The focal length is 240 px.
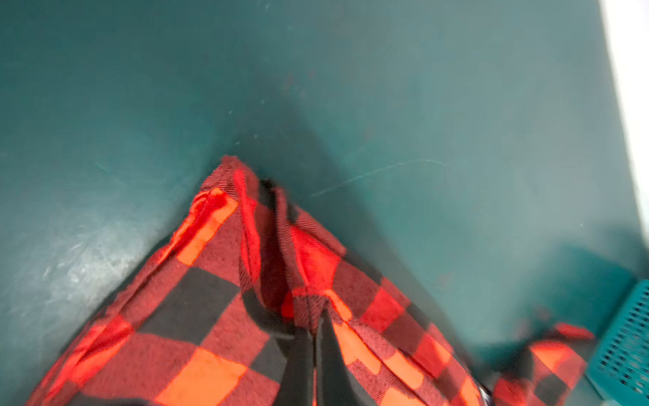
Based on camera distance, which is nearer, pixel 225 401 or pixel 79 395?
pixel 79 395

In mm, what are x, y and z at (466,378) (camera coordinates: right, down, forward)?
(132, 153, 239)

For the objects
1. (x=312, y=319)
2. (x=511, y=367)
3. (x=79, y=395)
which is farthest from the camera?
(x=511, y=367)

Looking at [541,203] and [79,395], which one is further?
[541,203]

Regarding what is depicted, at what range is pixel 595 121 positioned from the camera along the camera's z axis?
28.0 cm

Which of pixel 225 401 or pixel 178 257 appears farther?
pixel 225 401

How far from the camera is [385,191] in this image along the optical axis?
0.601 ft

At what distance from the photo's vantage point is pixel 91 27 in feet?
0.32

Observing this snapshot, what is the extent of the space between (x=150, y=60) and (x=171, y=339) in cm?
13.6

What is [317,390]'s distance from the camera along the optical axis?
7.2cm

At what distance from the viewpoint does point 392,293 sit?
0.19m

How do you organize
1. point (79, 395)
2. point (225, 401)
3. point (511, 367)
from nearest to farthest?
1. point (79, 395)
2. point (225, 401)
3. point (511, 367)

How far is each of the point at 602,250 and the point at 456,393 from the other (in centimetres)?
33.4

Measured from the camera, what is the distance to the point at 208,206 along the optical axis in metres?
0.13

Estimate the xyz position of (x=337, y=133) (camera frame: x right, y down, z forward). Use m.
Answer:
(0.008, -0.042, 0.156)

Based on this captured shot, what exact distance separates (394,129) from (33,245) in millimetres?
206

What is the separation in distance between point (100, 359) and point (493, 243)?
31.9 cm

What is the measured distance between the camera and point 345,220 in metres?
0.17

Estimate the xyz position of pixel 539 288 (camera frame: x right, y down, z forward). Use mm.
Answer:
(269, 99, 322)

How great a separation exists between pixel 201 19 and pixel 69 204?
0.10 meters

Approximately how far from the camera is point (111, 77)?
0.339 ft

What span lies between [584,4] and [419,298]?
0.949 feet

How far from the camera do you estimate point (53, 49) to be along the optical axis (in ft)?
0.31
